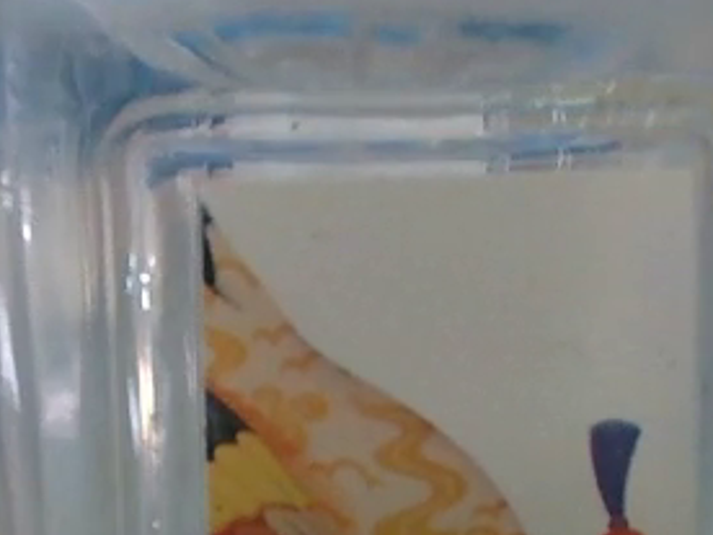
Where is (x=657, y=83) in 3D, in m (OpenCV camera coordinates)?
(0.020, -0.012, 0.068)

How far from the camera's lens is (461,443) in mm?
64

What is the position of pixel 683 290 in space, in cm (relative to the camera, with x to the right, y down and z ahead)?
(2.1, 0.2, 6.5)

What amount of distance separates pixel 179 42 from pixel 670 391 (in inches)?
1.52

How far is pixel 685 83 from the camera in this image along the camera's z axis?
68mm

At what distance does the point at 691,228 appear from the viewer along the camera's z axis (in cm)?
6.5

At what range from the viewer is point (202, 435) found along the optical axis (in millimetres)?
64

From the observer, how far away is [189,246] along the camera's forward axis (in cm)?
6.5

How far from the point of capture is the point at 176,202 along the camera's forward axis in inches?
2.57

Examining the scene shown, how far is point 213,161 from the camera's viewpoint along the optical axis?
2.58 inches

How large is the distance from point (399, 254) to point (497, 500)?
17 mm

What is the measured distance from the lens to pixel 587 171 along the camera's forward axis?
0.066 meters

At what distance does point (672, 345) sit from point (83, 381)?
38mm

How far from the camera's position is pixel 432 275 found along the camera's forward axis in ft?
0.211

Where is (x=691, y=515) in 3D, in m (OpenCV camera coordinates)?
(0.022, 0.016, 0.063)
